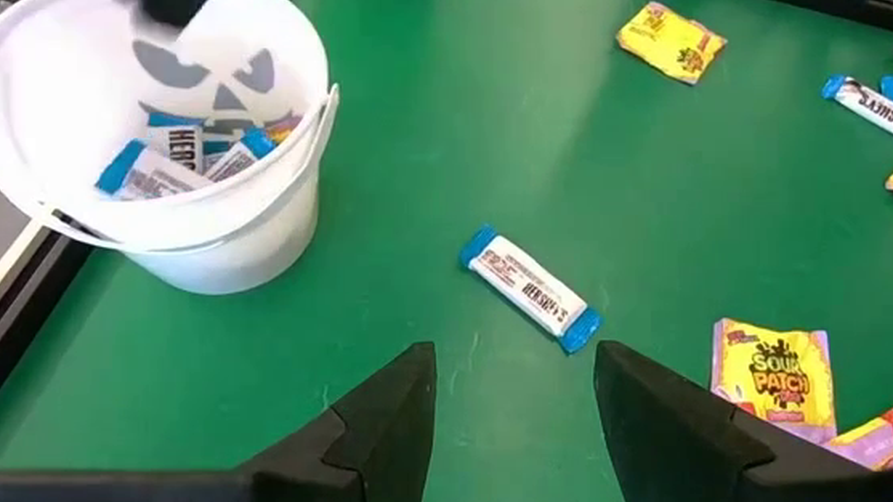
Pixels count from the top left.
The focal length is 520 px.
Q1. How far to the side of the end effector does the white bucket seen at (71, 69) lie?
A1. 21.1 centimetres to the left

Q2. What's the remaining forward stroke to the white bucket?
A2. approx. 17.8 centimetres

Q3. Operator here: in the gripper camera, should I jog up or down to aim at the white bucket?
A3. up

